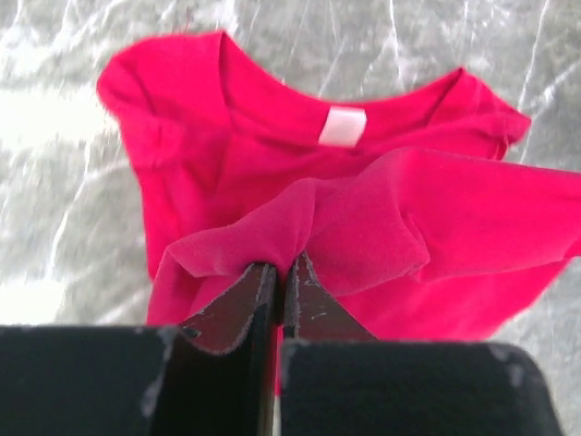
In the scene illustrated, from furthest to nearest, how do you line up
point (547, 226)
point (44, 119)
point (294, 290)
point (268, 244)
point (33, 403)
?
point (44, 119)
point (547, 226)
point (268, 244)
point (294, 290)
point (33, 403)

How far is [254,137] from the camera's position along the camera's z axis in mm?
250

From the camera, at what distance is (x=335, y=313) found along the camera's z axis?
0.288ft

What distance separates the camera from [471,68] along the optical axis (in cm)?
30.9

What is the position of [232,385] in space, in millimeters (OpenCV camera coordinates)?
(-6, 18, 48)

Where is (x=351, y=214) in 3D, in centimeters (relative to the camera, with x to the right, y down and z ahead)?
(2.4, -0.2, 16.6)

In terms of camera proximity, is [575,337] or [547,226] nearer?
[547,226]

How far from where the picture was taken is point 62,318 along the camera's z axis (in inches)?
9.43

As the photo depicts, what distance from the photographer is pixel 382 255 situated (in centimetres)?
17.2

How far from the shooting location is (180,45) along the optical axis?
0.752 feet

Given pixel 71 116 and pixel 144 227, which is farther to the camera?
pixel 144 227

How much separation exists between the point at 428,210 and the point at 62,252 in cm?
19.3

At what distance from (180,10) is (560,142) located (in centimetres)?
31.9

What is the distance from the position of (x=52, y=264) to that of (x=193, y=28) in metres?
0.151

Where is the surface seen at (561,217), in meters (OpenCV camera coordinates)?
(0.129, 0.000, 0.197)

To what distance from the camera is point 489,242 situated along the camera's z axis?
19.8cm

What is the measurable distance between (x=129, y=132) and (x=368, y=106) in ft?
0.489

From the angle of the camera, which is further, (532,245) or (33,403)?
(532,245)

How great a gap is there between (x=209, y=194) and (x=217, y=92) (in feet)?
0.188

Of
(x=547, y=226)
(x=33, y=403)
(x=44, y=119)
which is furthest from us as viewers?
(x=44, y=119)

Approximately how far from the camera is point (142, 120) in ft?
0.704

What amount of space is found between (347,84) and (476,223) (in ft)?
0.428

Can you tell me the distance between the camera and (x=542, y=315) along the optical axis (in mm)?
376
